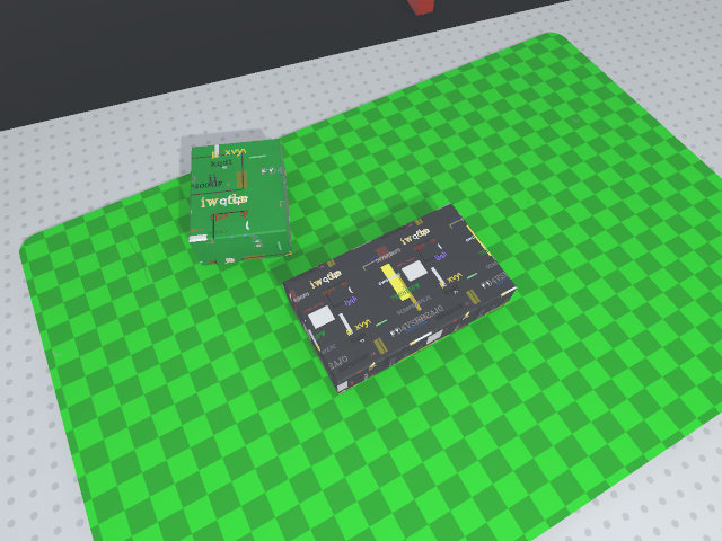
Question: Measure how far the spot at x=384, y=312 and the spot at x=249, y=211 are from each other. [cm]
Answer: 9.3 centimetres.

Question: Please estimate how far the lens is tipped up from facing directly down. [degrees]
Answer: 28 degrees.

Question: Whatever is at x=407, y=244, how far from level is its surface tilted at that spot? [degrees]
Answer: 0 degrees.

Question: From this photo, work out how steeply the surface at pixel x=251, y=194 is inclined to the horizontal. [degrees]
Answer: 0 degrees.

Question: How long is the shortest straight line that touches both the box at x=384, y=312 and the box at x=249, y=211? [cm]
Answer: 2.3 centimetres.

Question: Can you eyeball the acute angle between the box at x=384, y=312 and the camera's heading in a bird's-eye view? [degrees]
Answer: 61 degrees.

